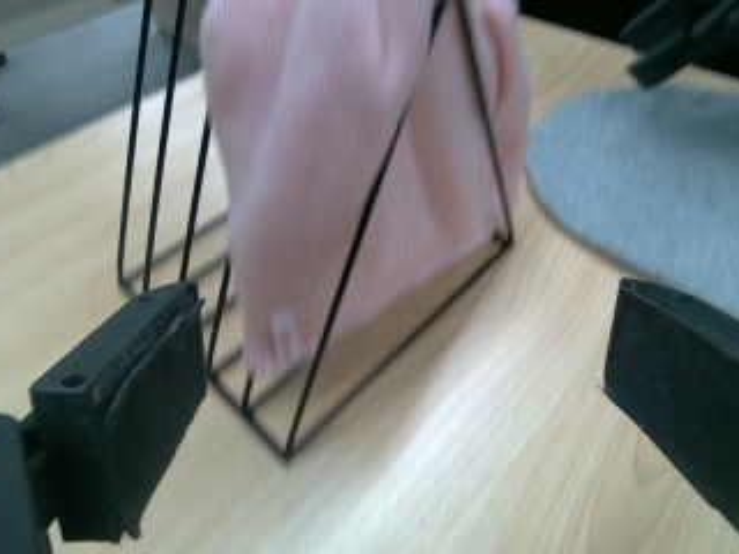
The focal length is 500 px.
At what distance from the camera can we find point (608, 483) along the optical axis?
0.227 m

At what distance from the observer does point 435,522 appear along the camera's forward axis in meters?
0.217

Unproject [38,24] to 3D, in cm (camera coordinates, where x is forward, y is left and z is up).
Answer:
(113.7, 77.7, 59.3)

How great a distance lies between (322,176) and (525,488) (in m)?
0.165

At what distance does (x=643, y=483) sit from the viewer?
8.95 inches

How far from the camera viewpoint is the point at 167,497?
222 millimetres

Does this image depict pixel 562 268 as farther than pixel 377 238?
Yes

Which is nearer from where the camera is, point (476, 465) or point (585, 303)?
point (476, 465)

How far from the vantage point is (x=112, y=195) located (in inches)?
14.16

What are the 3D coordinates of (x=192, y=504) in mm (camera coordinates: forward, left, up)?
(221, 79, -102)

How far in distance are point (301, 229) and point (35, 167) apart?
321 mm

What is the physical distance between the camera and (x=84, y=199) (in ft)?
1.169

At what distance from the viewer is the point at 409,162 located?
8.79 inches

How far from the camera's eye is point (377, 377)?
0.262 metres

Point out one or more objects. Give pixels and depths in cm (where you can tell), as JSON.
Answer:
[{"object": "pink hat", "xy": [324, 148], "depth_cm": 16.7}, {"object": "rack", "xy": [347, 266]}]

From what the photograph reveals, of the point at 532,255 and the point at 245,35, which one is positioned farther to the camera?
the point at 532,255

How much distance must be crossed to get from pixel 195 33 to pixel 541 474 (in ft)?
6.223

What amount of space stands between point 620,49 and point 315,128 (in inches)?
17.83
